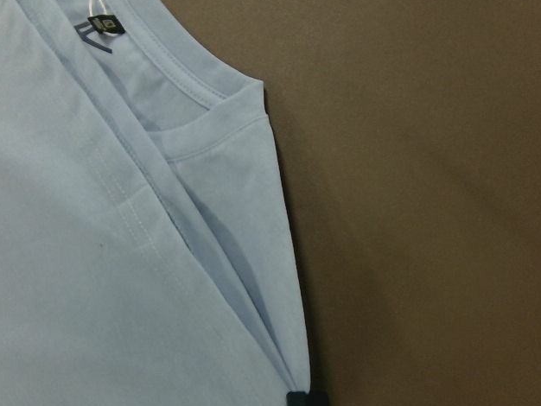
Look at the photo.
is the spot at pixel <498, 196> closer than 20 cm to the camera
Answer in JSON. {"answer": true}
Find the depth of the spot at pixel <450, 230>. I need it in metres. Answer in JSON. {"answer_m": 0.17}
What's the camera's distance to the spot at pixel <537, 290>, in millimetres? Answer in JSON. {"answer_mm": 163}
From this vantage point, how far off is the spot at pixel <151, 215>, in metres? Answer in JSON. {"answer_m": 0.20}
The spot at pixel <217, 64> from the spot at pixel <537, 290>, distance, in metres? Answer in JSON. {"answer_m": 0.18}
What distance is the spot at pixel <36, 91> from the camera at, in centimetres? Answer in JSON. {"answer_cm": 23}
